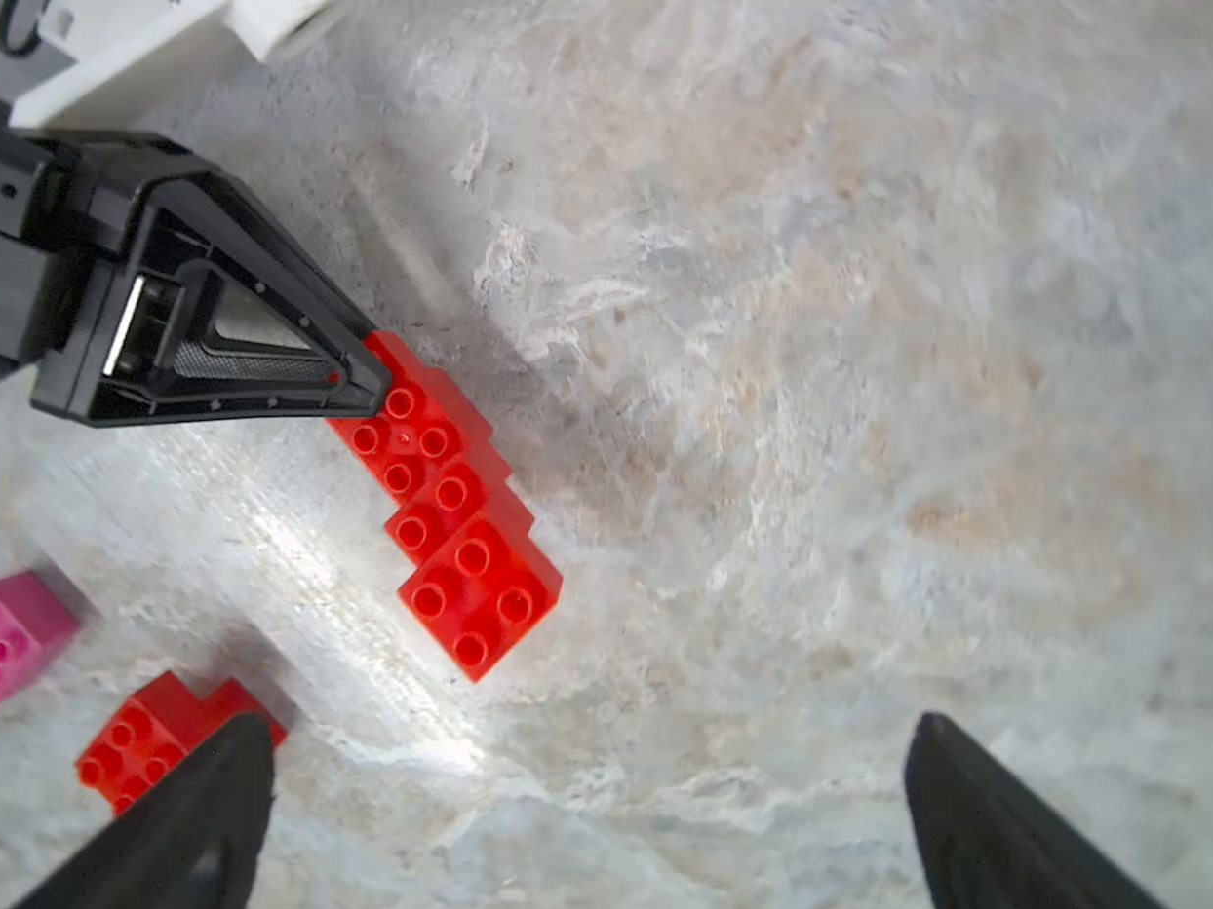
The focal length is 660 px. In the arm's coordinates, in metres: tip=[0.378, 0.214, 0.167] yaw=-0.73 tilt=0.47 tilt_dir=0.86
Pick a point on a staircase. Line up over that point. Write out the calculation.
Staircase: pixel (453, 517)
Where the gripper would land: (609, 520)
Error right in the image ≈ -0.048 m
Error up in the image ≈ 0.011 m
Image right, in the arm's axes = (cos(yaw), sin(yaw)) = (cos(-0.73), sin(-0.73)) = (0.745, -0.667)
Image up, in the arm's axes = (-sin(yaw), cos(yaw)) = (0.667, 0.745)
Move = error right × image right + error up × image up = -0.048 × (0.745, -0.667) + 0.011 × (0.667, 0.745) = (-0.028, 0.040) m
Target = tip + move = (0.378, 0.214) + (-0.028, 0.040) = (0.350, 0.254) m
Length of the move = √((-0.028)² + 0.040²) = 0.049 m
Lined up to begin with (within 0.02 m)? 0.049 ≥ 0.02, so no
